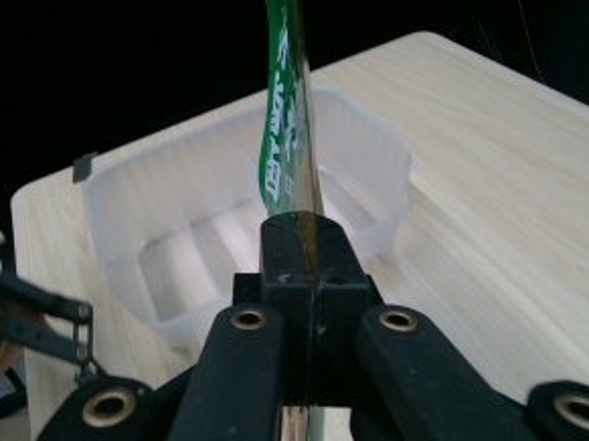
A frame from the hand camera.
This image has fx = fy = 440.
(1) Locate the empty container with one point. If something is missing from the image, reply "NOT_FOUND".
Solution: (229,223)
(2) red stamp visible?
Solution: No
